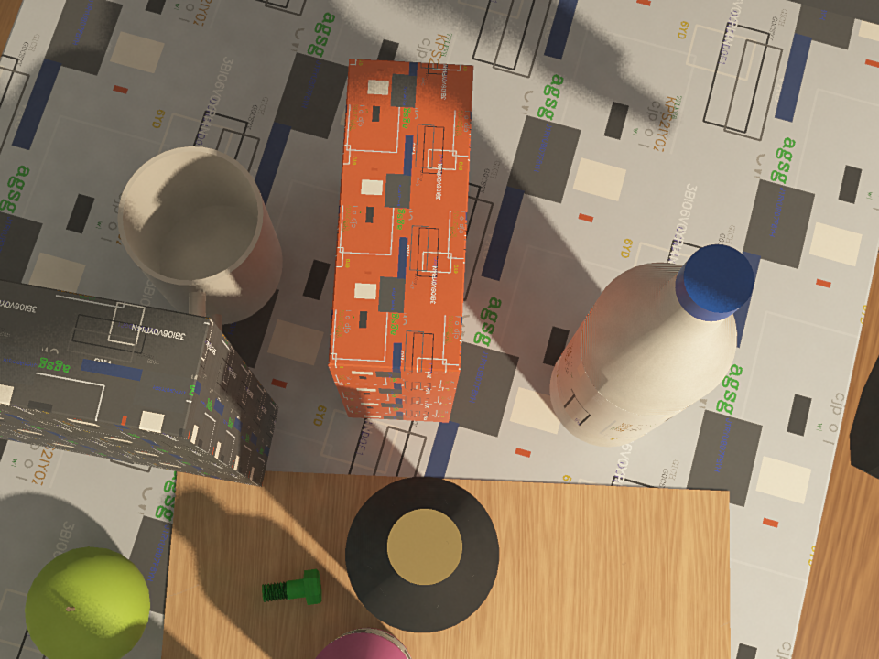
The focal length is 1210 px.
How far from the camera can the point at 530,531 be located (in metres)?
0.782

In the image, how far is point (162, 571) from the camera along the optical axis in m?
0.773

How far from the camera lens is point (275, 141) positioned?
83.5 cm

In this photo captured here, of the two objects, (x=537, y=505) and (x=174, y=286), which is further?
(x=537, y=505)

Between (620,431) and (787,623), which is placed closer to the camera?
(620,431)

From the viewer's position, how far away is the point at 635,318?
58.3 cm

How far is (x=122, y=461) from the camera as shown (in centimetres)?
78.7

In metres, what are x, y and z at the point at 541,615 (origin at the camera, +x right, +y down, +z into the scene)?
(0.065, 0.183, 0.771)

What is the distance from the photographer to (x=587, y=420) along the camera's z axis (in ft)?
2.388

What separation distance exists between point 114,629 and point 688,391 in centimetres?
36.2

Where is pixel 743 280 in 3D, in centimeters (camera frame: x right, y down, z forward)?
(12.8, -2.1, 50.9)

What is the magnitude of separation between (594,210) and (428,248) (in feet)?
0.798

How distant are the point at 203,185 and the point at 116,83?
0.124 meters

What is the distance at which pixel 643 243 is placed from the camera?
825mm

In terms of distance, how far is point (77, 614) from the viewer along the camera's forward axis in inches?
27.61

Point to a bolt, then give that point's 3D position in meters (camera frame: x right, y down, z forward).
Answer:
(296,588), at (-0.090, 0.162, 0.756)

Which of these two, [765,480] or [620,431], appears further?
[765,480]

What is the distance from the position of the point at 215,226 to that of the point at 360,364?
0.838 feet
